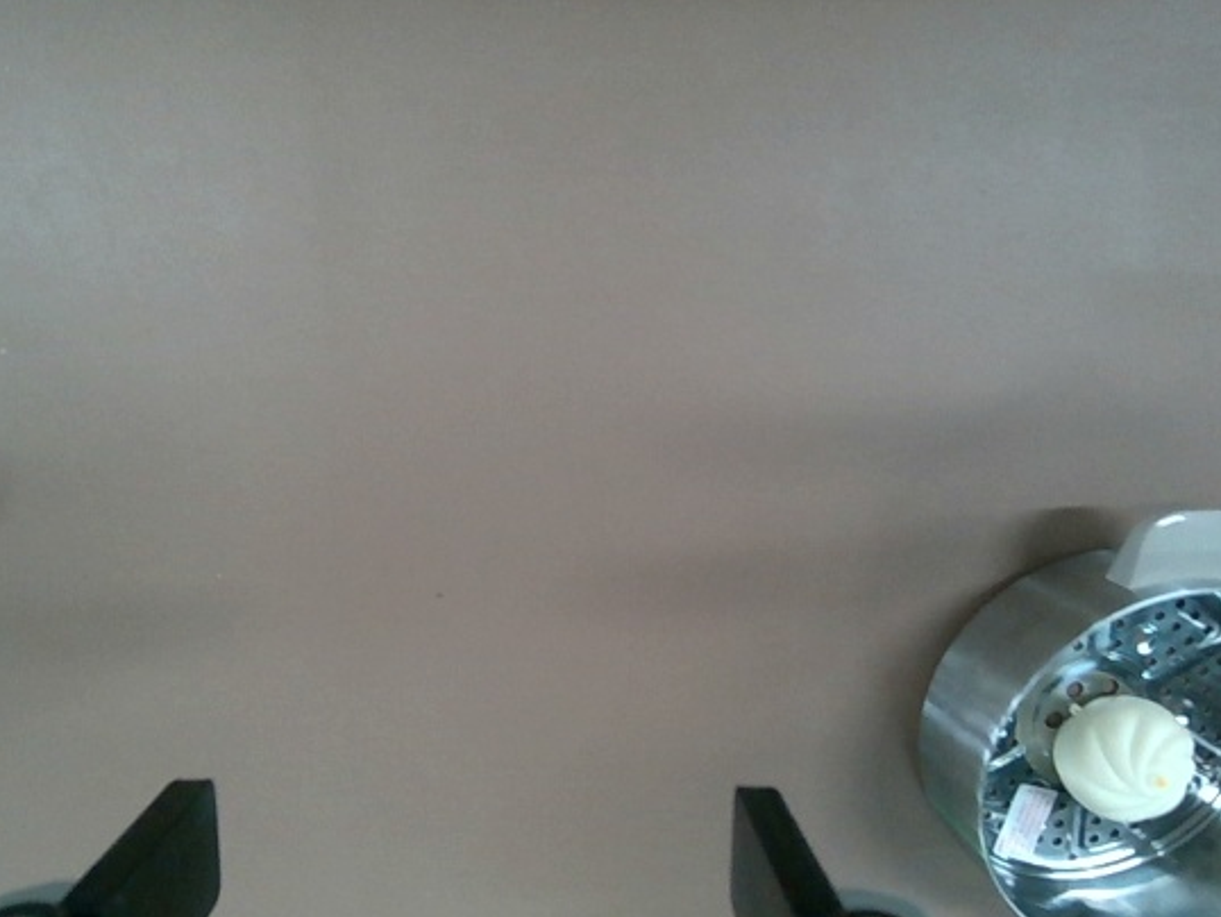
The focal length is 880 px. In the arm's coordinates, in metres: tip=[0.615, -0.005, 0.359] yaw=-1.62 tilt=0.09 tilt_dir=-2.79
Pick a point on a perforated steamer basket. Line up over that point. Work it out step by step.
Perforated steamer basket: at (967, 734)
Spot straight below the gripper: (495, 468)
Gap right in the image: about 0.277 m
Gap up in the image: about -0.157 m
Image right, in the arm's axes = (cos(yaw), sin(yaw)) = (cos(-1.62), sin(-1.62)) = (-0.049, -0.999)
Image up, in the arm's axes = (-sin(yaw), cos(yaw)) = (0.999, -0.049)
Move = gap right * image right + gap up * image up = 0.277 * (-0.049, -0.999) + (-0.157) * (0.999, -0.049) = (-0.170, -0.269) m
Target = tip + move = (0.615, -0.005) + (-0.170, -0.269) = (0.445, -0.274) m
Length of the move = sqrt((-0.170)^2 + (-0.269)^2) = 0.318 m
Lined up to begin with (within 0.02 m)? 0.318 >= 0.02, so no
